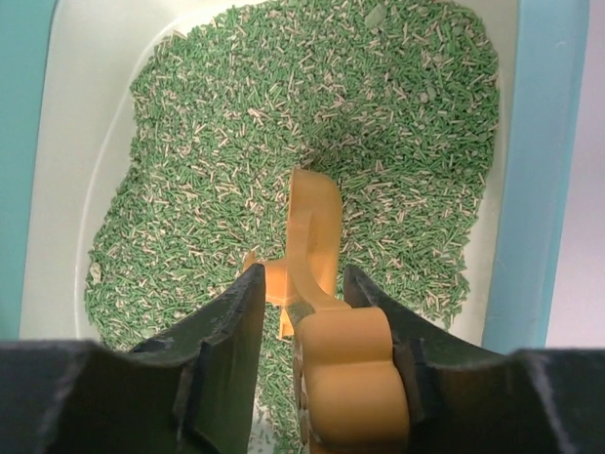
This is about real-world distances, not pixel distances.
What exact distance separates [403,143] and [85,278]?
0.27m

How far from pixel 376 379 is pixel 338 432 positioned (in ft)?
0.04

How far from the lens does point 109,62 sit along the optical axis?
0.989ft

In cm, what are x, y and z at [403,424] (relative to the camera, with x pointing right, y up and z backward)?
(1.7, -3.4, -6.4)

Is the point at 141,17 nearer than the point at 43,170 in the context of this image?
No

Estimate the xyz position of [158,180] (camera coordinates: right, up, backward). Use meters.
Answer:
(-0.116, 0.038, -0.310)

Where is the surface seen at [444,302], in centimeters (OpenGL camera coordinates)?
(9.8, -5.2, -26.1)

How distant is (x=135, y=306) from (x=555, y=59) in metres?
0.32

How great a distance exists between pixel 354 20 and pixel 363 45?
2.0cm

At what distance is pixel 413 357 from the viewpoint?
75 mm

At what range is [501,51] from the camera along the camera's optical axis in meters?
0.24

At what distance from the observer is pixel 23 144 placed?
248mm

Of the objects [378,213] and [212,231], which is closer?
[378,213]

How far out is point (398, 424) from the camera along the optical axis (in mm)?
70

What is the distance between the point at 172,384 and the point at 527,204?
0.11 m

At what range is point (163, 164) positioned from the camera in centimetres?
31.3

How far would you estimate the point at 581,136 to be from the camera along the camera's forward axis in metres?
0.25

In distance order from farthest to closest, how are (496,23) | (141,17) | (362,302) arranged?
(141,17) > (496,23) > (362,302)

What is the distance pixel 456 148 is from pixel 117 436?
25.0cm

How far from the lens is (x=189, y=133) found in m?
0.31

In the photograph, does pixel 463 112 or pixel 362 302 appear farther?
pixel 463 112

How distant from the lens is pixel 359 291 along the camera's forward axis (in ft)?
0.42

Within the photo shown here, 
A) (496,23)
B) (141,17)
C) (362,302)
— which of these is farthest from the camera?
(141,17)
